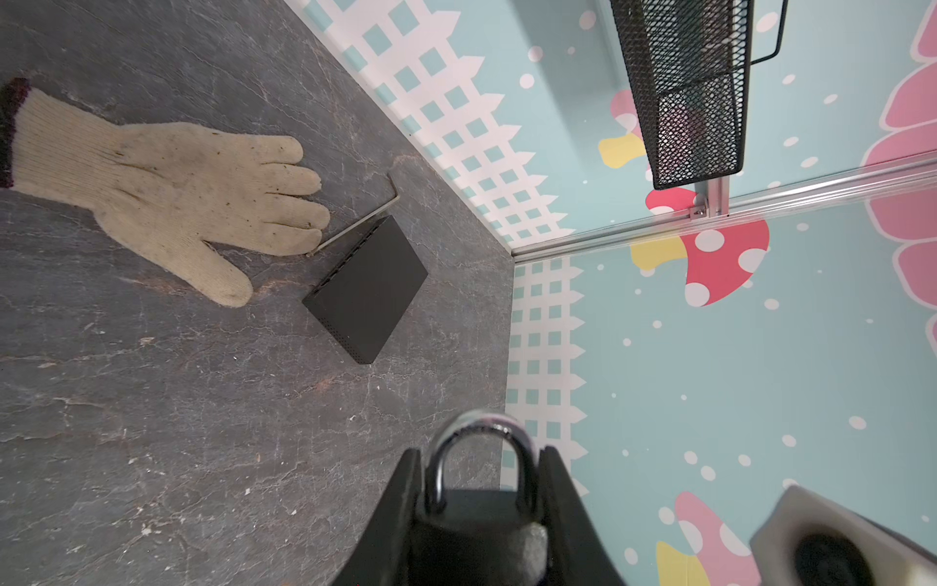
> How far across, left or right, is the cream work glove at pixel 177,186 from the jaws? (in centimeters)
Left 24.1 cm.
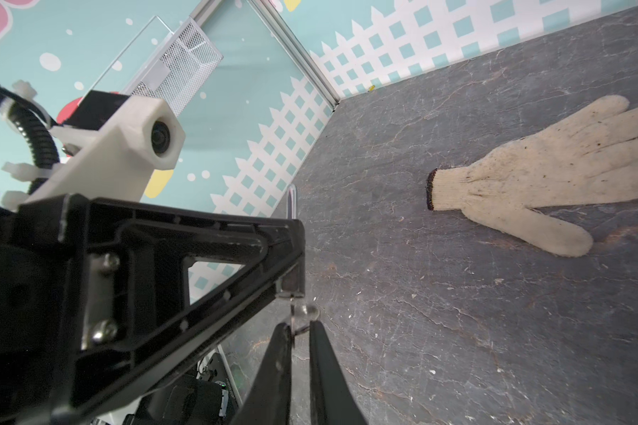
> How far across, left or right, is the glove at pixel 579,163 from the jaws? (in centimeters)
Right 29.4 cm.
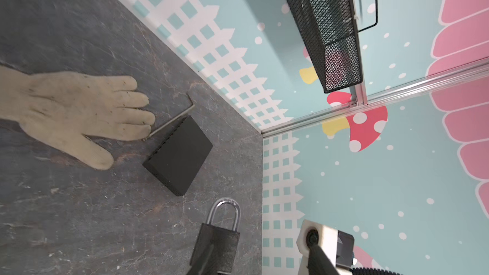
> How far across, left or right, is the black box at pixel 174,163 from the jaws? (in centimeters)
Left 18.5 cm.
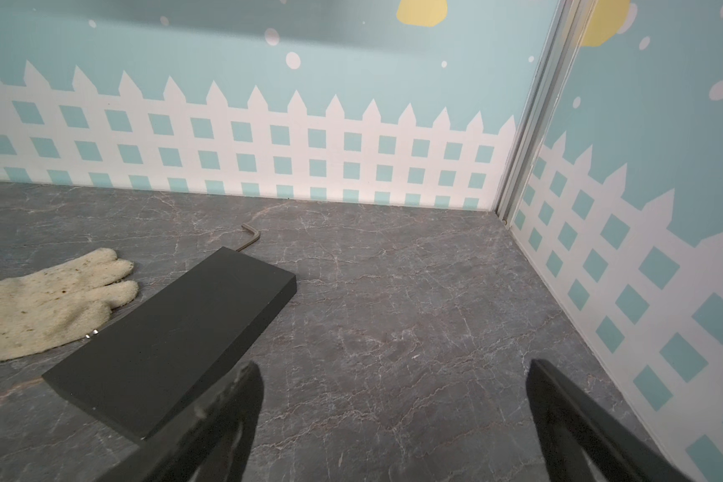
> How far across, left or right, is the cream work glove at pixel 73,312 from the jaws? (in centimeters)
Left 28.1 cm.
